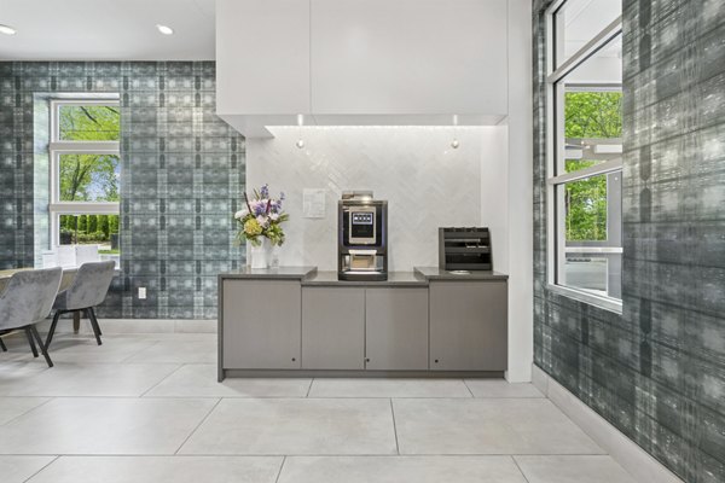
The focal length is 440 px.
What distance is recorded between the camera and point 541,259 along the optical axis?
10.4ft

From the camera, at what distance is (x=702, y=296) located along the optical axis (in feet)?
5.34

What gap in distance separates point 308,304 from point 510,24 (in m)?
2.59

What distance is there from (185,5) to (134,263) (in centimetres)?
274

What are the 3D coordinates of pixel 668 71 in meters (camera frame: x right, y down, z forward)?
(1.25, -0.70, 1.82)

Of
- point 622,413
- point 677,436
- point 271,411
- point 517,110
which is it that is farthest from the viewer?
point 517,110

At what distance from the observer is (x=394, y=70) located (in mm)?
3309

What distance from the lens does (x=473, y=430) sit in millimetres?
2531

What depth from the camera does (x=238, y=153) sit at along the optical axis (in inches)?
193

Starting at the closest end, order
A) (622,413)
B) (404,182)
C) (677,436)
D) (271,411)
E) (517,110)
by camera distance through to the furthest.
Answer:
(677,436) < (622,413) < (271,411) < (517,110) < (404,182)

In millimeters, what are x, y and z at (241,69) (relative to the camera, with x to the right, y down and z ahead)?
(-903, -1281, 3305)

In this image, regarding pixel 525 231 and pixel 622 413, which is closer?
pixel 622 413

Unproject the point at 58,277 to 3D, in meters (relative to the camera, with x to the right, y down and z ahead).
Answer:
(-2.66, 0.31, 3.89)

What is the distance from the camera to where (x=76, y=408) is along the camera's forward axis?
2.85 m

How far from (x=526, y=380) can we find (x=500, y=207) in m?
1.33

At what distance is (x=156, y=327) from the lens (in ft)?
16.2

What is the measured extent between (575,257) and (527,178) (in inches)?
28.2

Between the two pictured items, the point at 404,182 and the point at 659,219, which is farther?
the point at 404,182

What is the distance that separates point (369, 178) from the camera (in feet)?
13.3

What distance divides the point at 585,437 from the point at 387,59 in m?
2.79

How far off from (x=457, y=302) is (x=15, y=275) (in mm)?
3460

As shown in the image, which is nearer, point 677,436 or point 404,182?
point 677,436

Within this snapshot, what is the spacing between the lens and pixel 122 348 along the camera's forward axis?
14.3ft
